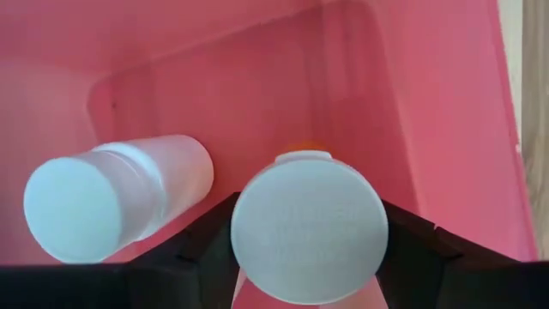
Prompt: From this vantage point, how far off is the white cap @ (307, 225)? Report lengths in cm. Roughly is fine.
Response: About 8 cm.

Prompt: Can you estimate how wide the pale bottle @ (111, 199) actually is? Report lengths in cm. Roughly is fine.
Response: Roughly 4 cm.

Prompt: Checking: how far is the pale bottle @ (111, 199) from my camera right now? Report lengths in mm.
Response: 84 mm or so.

